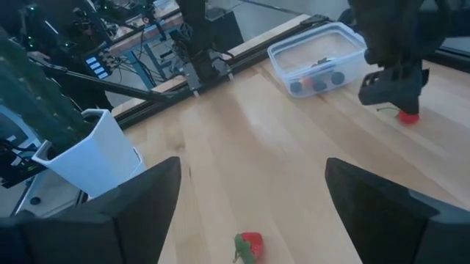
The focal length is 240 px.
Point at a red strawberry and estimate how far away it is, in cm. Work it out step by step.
Position in the image: (248, 240)
Endpoints: (235, 247), (262, 248)
Size in the image = √((262 - 235)² + (248 - 247)²) = 27 px
True size ≈ 3.2 cm
Depth = focal length · true size / size in the image = 240 · 3.2 / 27 = 28.4 cm
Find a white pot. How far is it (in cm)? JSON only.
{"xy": [101, 161], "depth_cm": 40.0}
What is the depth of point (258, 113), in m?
0.500
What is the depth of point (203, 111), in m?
0.590
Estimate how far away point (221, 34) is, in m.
2.567
